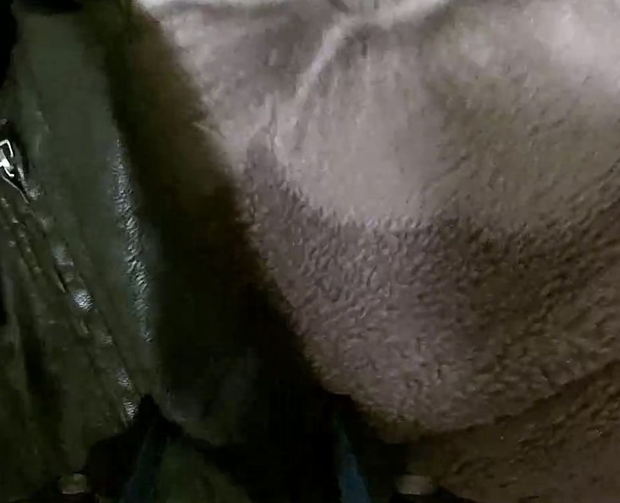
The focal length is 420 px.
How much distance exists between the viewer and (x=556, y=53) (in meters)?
0.09

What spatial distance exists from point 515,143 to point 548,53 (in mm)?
28

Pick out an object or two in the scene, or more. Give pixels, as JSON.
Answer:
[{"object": "jacket", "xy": [30, 271]}, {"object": "blanket", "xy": [483, 190]}]

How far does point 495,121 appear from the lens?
0.10m

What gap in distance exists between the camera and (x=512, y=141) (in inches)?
3.71

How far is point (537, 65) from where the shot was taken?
88 mm

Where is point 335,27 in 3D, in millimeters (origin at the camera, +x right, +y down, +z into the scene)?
(9, -62, 103)

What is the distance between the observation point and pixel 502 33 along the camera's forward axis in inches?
3.54

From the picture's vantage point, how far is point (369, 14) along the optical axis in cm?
9.9

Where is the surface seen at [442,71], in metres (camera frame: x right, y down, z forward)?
(0.035, -0.046, 0.097)

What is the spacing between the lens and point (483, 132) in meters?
0.10

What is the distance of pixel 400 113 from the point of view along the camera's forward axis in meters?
0.10
